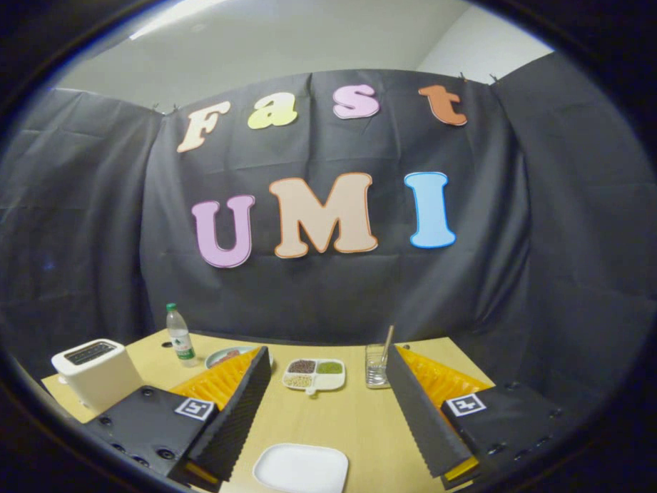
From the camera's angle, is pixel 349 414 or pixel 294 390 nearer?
pixel 349 414

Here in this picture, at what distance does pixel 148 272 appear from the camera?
2.894ft

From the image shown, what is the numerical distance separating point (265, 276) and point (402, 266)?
48.5 cm

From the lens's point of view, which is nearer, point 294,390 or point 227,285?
point 294,390

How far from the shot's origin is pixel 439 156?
0.734 m

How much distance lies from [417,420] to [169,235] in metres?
1.111

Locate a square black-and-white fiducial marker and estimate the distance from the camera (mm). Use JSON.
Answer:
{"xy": [195, 408], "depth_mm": 55}

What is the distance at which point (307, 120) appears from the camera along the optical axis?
31.89 inches

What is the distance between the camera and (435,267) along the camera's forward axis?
73.8 centimetres

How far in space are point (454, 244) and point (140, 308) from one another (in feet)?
4.579

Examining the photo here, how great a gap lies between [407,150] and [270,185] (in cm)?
52.7

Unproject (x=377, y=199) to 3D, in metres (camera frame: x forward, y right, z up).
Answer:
(0.768, 0.166, 0.184)

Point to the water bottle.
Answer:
(180, 336)

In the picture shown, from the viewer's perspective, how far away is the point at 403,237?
75.4cm

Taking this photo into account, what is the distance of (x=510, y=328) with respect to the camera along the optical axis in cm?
66.8

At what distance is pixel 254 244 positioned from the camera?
82.7cm

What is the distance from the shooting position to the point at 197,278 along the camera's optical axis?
2.828ft

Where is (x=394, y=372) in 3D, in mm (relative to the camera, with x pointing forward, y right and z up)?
(120, 40, -88)

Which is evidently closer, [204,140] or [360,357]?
[360,357]
